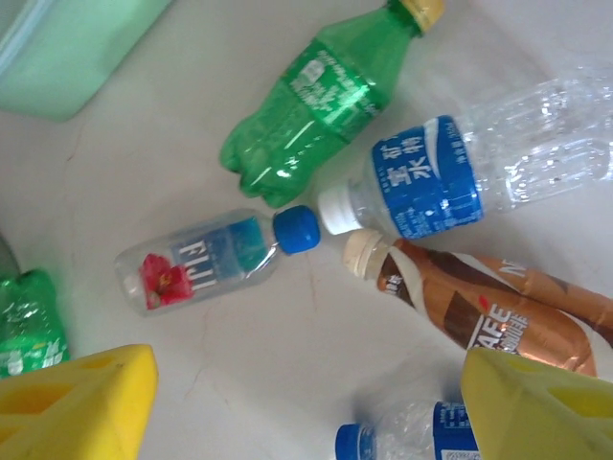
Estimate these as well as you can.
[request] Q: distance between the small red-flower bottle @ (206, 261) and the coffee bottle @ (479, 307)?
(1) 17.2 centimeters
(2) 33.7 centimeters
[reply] 1
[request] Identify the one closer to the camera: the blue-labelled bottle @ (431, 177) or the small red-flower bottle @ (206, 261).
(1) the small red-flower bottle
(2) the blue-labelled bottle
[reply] 2
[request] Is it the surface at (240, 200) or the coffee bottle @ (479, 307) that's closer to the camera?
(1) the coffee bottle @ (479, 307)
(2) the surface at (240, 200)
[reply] 1
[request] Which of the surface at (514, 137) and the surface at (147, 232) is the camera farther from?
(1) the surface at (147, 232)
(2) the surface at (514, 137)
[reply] 1
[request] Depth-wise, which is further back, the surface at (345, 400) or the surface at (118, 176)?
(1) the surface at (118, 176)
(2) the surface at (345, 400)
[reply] 1
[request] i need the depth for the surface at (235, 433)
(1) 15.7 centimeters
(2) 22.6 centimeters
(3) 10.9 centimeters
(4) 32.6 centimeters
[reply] 4
